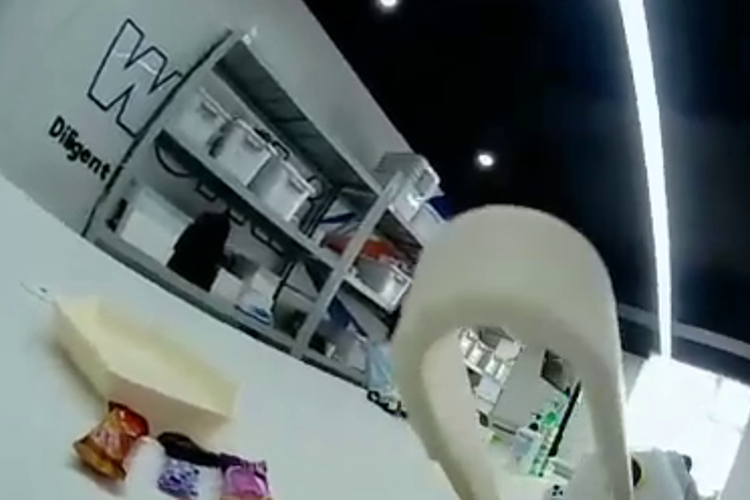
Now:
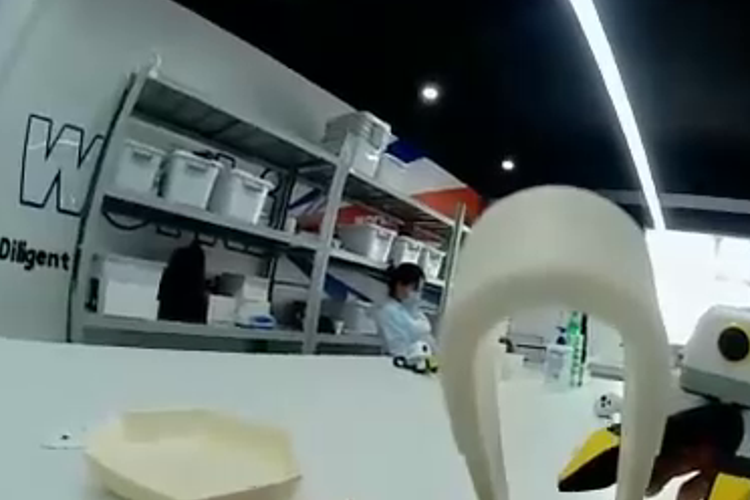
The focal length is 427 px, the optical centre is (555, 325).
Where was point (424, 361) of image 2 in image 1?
[396, 403]
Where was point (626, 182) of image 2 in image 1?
[644, 302]
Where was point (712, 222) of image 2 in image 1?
[718, 361]
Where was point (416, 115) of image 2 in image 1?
[466, 177]
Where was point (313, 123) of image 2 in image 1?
[370, 151]
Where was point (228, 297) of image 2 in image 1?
[237, 278]
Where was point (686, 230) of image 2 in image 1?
[691, 364]
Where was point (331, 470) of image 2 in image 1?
[263, 438]
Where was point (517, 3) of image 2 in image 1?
[589, 97]
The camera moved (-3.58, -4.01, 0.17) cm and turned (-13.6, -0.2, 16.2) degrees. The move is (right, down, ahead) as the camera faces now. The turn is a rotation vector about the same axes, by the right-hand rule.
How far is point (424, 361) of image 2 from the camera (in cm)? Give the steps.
In image 1: (396, 403)
Lens distortion: too large to triangulate
Estimated depth ≈ 119.8 cm
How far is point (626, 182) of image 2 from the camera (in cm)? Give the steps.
In image 1: (644, 302)
Lens distortion: too large to triangulate
Estimated depth ≈ 482.6 cm
